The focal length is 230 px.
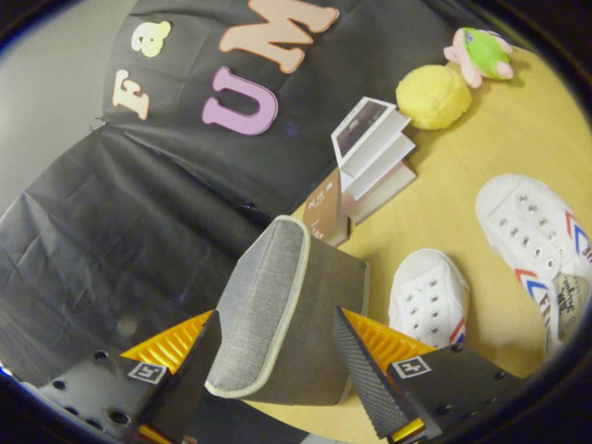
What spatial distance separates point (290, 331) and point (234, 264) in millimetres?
857

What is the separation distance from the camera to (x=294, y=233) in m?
0.300

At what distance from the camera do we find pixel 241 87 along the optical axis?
0.778 meters

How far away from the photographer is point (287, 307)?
0.226 meters

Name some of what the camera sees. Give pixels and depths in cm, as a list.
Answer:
- wooden floor (456,168): 29.5 cm

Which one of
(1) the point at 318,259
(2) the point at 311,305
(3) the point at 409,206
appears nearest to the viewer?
(2) the point at 311,305

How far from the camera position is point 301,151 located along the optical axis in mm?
978

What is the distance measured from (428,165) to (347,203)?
201 millimetres

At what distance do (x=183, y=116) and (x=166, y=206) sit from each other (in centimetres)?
53.4

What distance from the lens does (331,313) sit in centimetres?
26.5

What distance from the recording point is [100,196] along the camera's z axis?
2.717 feet

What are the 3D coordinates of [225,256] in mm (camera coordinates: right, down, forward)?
(-328, 185, 1019)

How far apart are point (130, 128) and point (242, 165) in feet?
2.751

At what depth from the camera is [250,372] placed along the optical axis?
0.538 ft

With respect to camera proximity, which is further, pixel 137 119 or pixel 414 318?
pixel 137 119

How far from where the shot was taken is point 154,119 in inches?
38.15

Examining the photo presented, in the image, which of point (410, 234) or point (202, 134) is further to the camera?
point (202, 134)

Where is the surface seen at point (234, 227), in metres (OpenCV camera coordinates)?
(-0.301, 0.029, 1.104)
